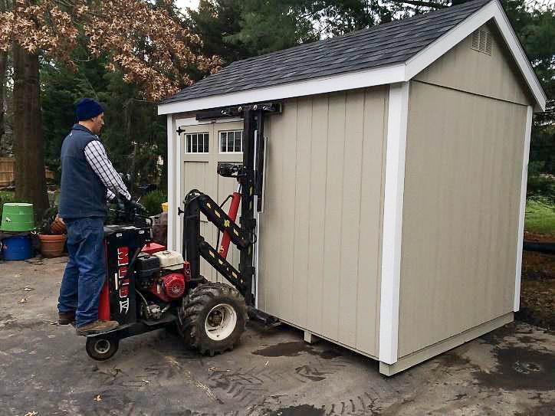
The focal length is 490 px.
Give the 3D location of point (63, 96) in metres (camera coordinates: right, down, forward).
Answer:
(-6.40, -3.34, 14.55)

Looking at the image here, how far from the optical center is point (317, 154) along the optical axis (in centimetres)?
407

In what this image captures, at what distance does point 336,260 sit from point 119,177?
1799 mm

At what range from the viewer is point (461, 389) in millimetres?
3438

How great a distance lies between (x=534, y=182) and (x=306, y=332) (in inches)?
169

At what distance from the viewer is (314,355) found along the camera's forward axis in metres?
4.00

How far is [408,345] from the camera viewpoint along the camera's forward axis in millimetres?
3705

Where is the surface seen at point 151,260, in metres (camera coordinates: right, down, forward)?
(-0.99, 0.41, 3.82)

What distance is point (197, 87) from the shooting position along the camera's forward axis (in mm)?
5879

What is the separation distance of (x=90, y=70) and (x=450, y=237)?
12058mm

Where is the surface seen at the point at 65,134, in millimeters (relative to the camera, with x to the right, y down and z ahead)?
(-6549, -2274, 15039)

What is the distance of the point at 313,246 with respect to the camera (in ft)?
13.6

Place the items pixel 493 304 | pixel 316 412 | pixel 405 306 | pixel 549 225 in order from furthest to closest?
pixel 549 225 > pixel 493 304 > pixel 405 306 > pixel 316 412

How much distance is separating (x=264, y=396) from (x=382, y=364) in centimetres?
93

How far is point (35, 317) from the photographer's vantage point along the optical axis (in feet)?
16.2

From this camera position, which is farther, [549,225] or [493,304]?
[549,225]

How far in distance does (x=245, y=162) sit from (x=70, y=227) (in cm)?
162

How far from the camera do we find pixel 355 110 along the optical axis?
3.73 meters

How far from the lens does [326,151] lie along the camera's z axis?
399 centimetres

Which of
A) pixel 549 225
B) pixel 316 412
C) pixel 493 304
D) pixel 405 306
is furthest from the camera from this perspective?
pixel 549 225

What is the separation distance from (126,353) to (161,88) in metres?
6.30

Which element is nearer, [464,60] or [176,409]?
[176,409]

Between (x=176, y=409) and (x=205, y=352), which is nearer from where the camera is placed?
(x=176, y=409)
